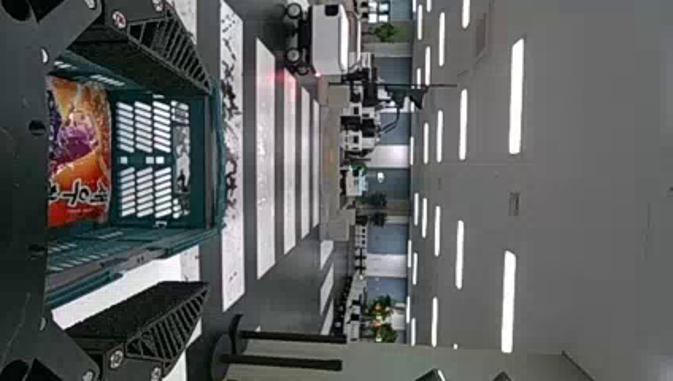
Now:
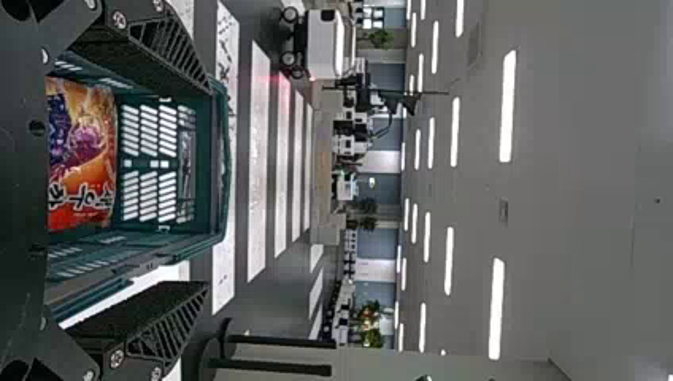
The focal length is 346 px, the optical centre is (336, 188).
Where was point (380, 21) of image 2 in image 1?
[385, 15]
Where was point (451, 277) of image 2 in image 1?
[462, 270]
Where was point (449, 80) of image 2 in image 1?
[457, 72]
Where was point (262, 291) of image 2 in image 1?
[273, 287]
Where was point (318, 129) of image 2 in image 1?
[325, 125]
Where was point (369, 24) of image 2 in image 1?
[374, 18]
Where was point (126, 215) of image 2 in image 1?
[123, 211]
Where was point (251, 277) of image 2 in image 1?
[261, 273]
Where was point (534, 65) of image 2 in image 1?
[542, 54]
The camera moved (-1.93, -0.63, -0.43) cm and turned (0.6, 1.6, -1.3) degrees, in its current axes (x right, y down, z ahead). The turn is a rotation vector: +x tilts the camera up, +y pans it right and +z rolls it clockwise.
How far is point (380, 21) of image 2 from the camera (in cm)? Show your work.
Match in image 1: (385, 15)
Lens distortion: small
Corrected for the turn = (385, 15) rotated by (-0.6, -1.6, 1.3) degrees = (379, 21)
Parallax in x = 379 - 380 = -1 px, too small to triangulate
Depth ~ 1383.4 cm
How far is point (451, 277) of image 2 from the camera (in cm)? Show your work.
Match in image 1: (462, 270)
Lens distortion: small
Corrected for the turn = (462, 270) rotated by (-0.6, -1.6, 1.3) degrees = (450, 276)
Parallax in x = 450 - 451 = -1 px, too small to triangulate
Depth ~ 619.2 cm
